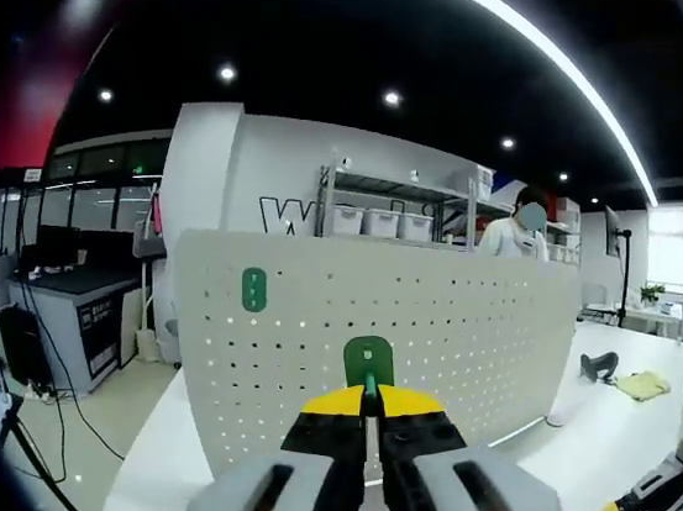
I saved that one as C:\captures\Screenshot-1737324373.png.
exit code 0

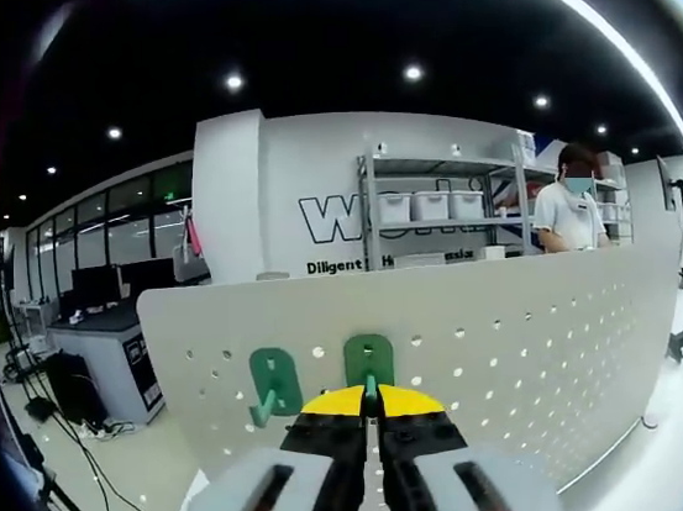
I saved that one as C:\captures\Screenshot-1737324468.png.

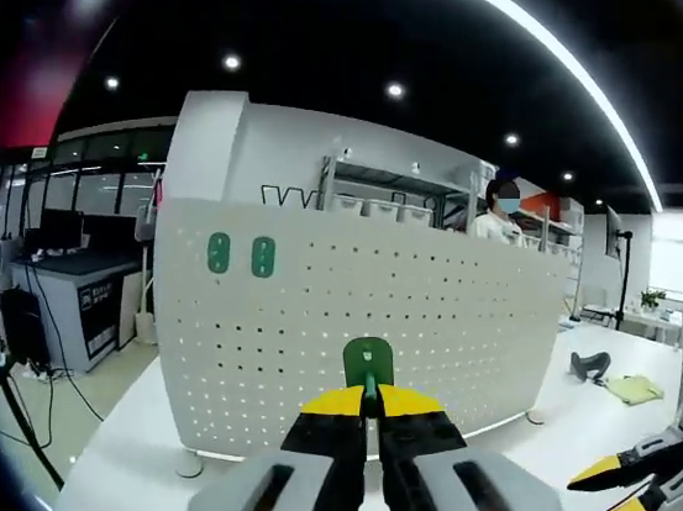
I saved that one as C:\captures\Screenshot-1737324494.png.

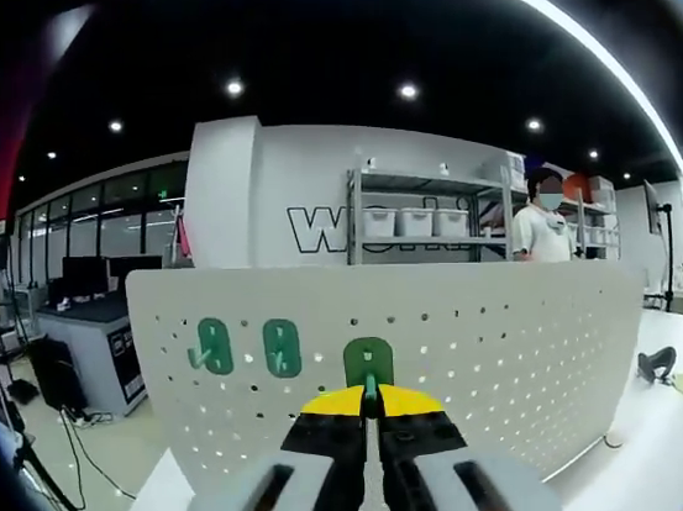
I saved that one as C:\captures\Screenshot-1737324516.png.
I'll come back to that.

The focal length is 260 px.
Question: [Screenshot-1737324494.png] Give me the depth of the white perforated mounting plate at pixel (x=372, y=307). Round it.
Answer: Its depth is about 12in.

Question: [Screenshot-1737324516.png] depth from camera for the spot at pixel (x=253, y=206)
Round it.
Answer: Roughly 97in.

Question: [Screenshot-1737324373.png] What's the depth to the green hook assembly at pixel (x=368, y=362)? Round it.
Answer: It's roughly 5in from the lens.

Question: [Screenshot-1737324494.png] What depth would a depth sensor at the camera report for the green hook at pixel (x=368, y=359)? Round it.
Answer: Looks like 5in.

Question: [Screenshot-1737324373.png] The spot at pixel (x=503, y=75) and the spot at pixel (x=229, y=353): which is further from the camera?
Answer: The spot at pixel (x=503, y=75), I'd say.

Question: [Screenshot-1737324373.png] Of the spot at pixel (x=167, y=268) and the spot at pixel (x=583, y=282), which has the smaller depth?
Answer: The spot at pixel (x=167, y=268) is closest.

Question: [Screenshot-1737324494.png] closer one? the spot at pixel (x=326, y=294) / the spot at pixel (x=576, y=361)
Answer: Pretty sure it's the spot at pixel (x=326, y=294).

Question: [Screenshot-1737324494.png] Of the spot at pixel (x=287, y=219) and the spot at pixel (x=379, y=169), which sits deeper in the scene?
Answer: The spot at pixel (x=379, y=169), by depth.

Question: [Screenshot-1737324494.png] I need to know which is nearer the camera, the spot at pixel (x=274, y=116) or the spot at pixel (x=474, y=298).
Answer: The spot at pixel (x=474, y=298), it seems.

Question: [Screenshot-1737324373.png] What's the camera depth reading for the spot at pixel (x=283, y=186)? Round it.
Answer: Roughly 103in.

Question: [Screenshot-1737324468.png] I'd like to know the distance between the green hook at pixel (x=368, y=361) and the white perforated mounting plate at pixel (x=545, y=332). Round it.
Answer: Roughly 5in in a straight line.

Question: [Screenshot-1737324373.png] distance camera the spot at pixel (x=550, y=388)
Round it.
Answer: Maybe 15in.

